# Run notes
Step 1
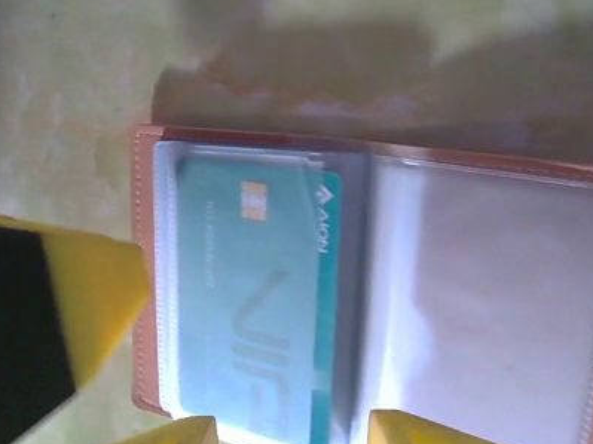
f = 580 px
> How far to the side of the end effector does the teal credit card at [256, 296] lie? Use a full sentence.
The left/right gap between the gripper fingers and the teal credit card at [256, 296] measures 0.9 centimetres to the left.
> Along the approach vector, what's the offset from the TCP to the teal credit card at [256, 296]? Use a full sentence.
Along the tool axis, the teal credit card at [256, 296] sits beyond the tool tip by 7.7 centimetres.
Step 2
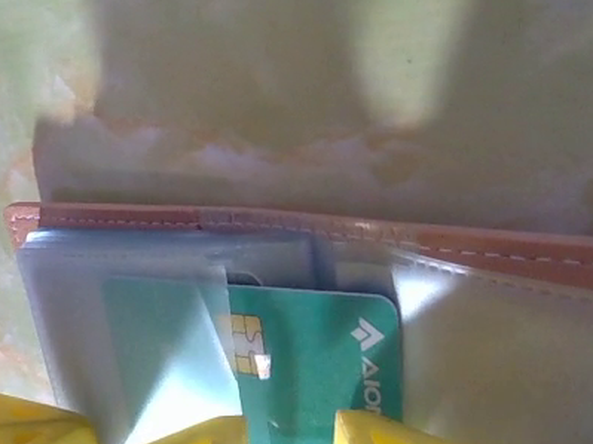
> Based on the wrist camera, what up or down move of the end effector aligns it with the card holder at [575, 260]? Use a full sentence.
Looking through the wrist camera, the vertical separation between the gripper's forward line and the card holder at [575, 260] is 3.6 centimetres up.
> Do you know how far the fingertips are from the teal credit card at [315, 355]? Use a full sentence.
The straight-line distance between the gripper tips and the teal credit card at [315, 355] is 1.5 centimetres.
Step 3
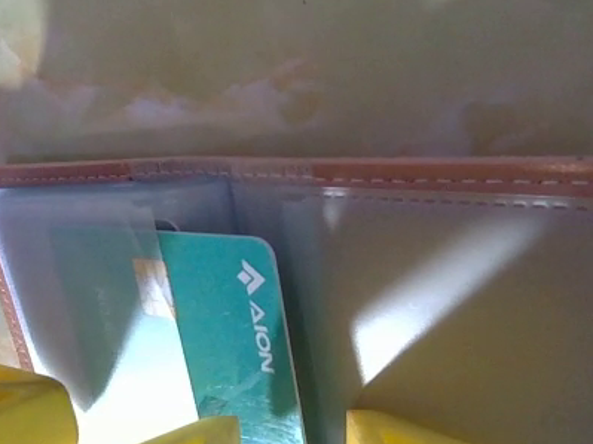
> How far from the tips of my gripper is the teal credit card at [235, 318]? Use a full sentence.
From the end effector fingertips to the teal credit card at [235, 318] it is 2.2 centimetres.
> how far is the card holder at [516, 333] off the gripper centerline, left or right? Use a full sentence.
Laterally, the card holder at [516, 333] lies away from the gripper tips by 3.1 centimetres to the right.
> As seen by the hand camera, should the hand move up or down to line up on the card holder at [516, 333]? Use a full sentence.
To face the card holder at [516, 333] head-on, the arm should shift in its camera frame up.
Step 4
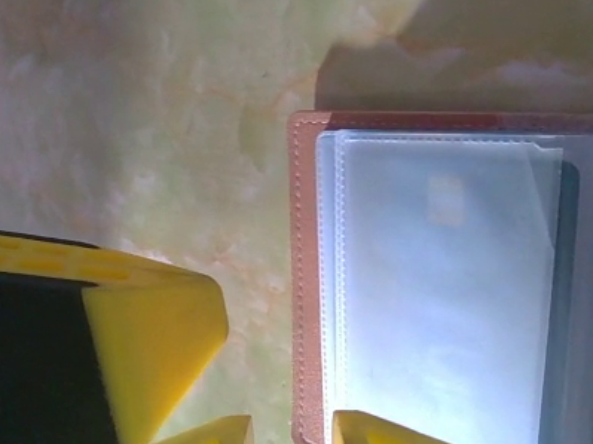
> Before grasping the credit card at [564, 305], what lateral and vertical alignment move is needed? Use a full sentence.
The horizontal and vertical correction to target the credit card at [564, 305] is 5.3 centimetres to the right and 0.9 centimetres up.
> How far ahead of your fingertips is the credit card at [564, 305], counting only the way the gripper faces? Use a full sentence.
Depth-wise, along the approach, the credit card at [564, 305] lies in front of the fingers by 2.5 centimetres.
